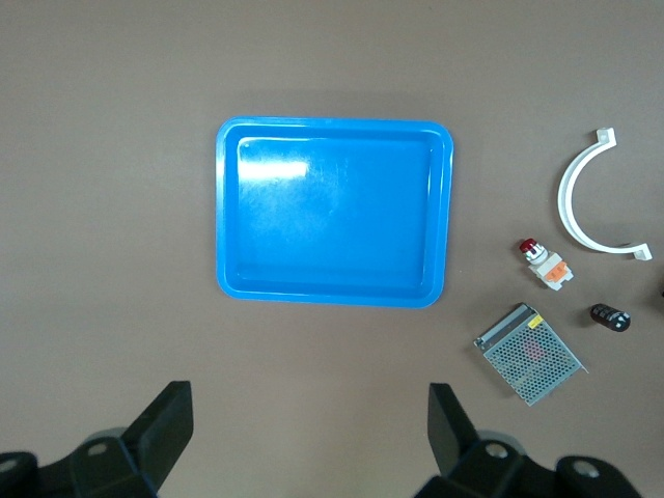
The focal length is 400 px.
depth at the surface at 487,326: 61.4 centimetres
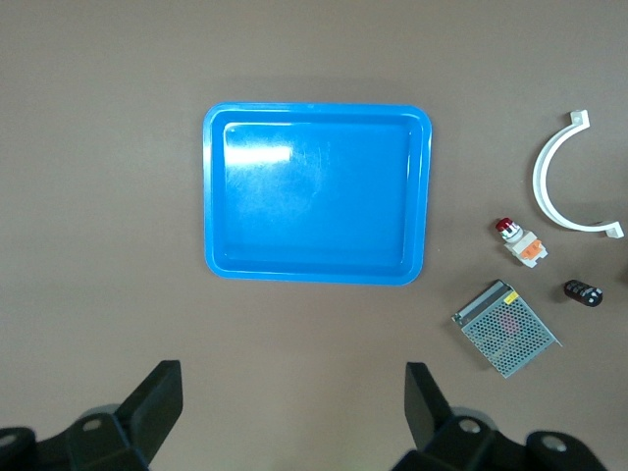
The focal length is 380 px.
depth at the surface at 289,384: 64.2 centimetres
